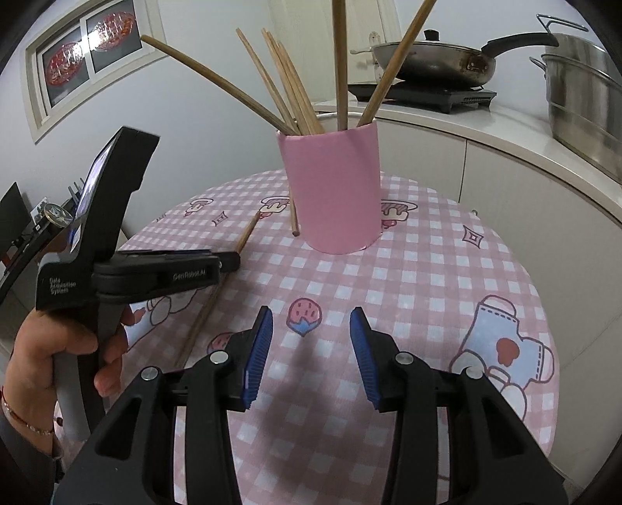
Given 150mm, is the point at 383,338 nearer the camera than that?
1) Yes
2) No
1
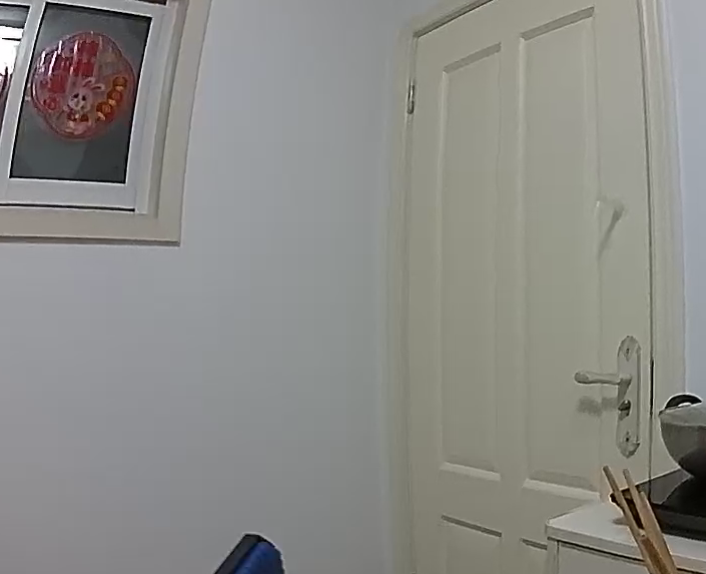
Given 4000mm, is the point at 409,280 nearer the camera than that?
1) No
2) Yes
2
